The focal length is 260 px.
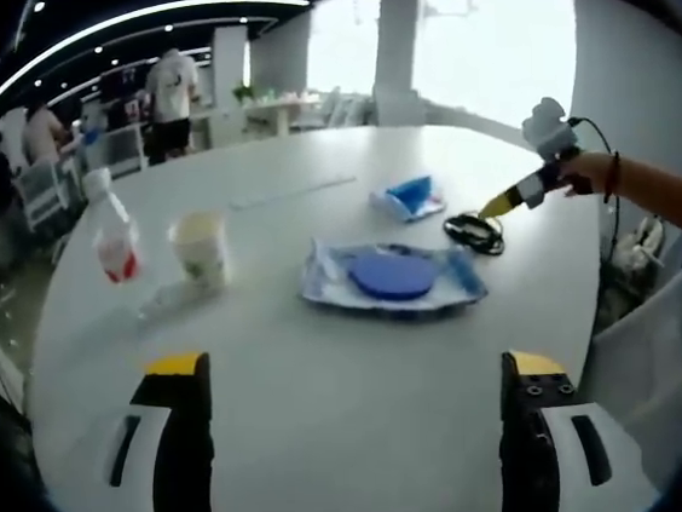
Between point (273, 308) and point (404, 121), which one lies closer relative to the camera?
point (273, 308)

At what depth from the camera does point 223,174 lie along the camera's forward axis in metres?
0.60

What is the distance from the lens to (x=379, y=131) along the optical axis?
1.15 m

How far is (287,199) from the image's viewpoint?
0.48 m

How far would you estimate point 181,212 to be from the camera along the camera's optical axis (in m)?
0.44

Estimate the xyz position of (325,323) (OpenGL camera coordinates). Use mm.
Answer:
(-16, -68, -254)

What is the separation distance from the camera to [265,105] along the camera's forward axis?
282.9cm

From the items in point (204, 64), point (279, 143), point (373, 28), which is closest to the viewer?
point (279, 143)

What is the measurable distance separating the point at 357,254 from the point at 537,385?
0.28m

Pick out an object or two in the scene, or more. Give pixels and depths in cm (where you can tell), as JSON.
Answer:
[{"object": "white round table", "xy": [319, 424], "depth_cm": 17.0}, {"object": "plastic bottle", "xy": [113, 234]}, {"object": "blue tissue pack", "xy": [411, 197], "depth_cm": 46.3}, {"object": "crumpled clear wrapper", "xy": [175, 297]}, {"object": "coiled black cable", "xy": [474, 234]}, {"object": "paper cup", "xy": [201, 246], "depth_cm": 23.3}]

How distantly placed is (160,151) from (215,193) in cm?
217.7

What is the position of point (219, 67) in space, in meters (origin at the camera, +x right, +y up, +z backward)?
(-2.587, 3.855, -3.806)

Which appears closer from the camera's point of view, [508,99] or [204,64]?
[508,99]

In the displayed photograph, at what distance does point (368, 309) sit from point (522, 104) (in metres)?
2.36

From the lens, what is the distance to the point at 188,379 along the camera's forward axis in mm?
79

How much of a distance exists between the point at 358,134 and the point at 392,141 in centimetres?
15.4

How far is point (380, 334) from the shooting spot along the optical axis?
0.24 meters

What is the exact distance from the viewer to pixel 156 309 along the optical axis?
0.25 metres
